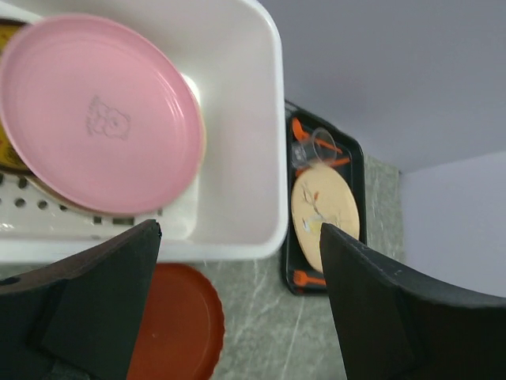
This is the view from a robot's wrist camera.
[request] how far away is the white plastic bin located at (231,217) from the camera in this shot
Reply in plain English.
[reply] 359 millimeters, roughly.
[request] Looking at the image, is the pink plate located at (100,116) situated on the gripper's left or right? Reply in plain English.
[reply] That's left.
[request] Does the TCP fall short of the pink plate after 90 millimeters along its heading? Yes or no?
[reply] Yes
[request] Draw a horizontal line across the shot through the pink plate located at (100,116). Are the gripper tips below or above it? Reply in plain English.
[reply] The gripper tips appear below the pink plate located at (100,116) in the shot.
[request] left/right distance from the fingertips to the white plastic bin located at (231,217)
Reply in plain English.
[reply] Something like 20 millimeters to the left.
